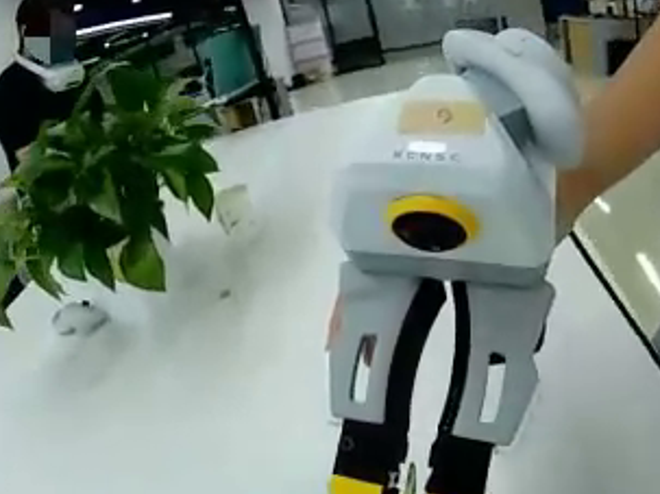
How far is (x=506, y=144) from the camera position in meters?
0.121

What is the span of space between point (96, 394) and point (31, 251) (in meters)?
0.199

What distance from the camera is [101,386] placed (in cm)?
52.5

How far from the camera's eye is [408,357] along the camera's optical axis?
0.174m

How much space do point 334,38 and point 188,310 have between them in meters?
6.449

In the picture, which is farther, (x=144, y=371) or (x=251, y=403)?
(x=144, y=371)

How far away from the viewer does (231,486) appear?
0.341m

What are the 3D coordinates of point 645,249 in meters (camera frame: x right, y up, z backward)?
(1.359, 0.027, -1.658)

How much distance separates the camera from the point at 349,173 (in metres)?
0.133

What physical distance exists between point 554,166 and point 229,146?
1485mm

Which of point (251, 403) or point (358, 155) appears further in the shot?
point (251, 403)

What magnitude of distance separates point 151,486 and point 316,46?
6754 millimetres

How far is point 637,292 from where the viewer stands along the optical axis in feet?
4.779

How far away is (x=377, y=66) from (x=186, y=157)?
6.341 meters

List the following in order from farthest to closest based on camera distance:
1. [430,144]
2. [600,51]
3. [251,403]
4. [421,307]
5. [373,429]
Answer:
[600,51] > [251,403] > [421,307] > [373,429] > [430,144]

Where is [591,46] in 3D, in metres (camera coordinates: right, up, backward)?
(2.674, 2.258, -4.017)

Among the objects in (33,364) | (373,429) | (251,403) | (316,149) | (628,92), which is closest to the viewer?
(373,429)

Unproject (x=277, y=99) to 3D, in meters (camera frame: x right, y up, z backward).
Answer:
(-0.230, 0.624, -1.863)

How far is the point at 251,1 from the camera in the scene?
19.983 ft

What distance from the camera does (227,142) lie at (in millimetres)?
1617

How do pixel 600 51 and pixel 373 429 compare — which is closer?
pixel 373 429

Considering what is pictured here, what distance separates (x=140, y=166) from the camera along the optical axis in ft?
1.688

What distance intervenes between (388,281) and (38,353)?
735mm
